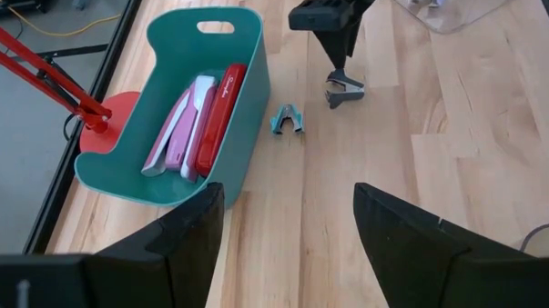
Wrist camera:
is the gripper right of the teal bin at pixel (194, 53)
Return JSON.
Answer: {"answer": true}
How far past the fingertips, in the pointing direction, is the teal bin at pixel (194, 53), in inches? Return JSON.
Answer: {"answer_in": 16}
